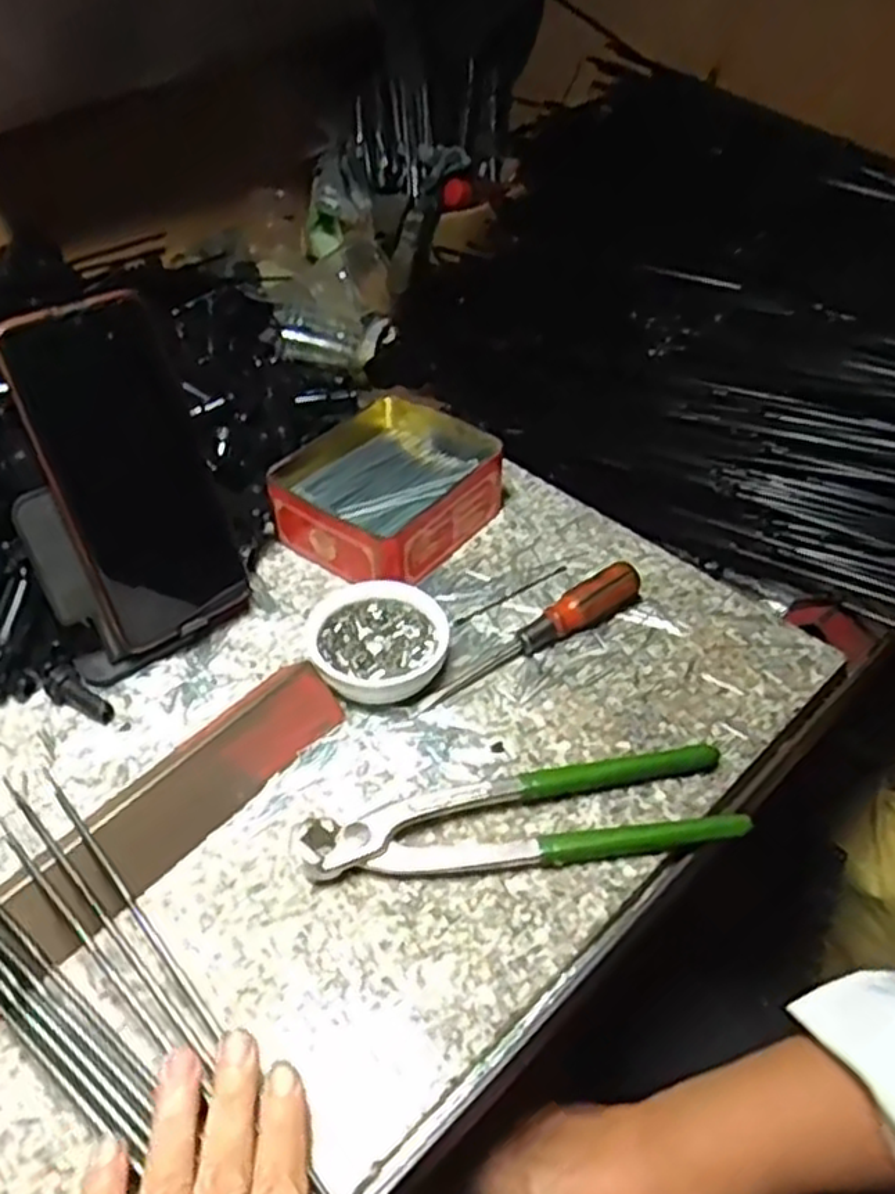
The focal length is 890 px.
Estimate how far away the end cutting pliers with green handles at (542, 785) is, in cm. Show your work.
Opposite edges: (302, 832), (712, 771)
Actual span across the view ≈ 18.8 cm
Span in pixels = √((712 − 302)² + (832 − 771)²) = 415 px
Distance = focal length × actual span ÷ span in pixels = 890 × 18.8 ÷ 415 = 40.3 cm
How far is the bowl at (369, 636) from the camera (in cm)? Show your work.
Opposite edges: (305, 643), (449, 643)
Actual span across the view ≈ 7.6 cm
Span in pixels = 449 − 305 = 144 px
Distance = focal length × actual span ÷ span in pixels = 890 × 7.6 ÷ 144 = 47.0 cm
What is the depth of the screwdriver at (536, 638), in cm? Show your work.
Opposite edges: (417, 706), (639, 574)
Actual span across the view ≈ 13.8 cm
Span in pixels = √((639 − 417)² + (706 − 574)²) = 258 px
Distance = focal length × actual span ÷ span in pixels = 890 × 13.8 ÷ 258 = 47.6 cm
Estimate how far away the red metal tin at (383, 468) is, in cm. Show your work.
Opposite edges: (266, 489), (503, 489)
Actual span across the view ≈ 14.5 cm
Span in pixels = 503 − 266 = 237 px
Distance = focal length × actual span ÷ span in pixels = 890 × 14.5 ÷ 237 = 54.5 cm
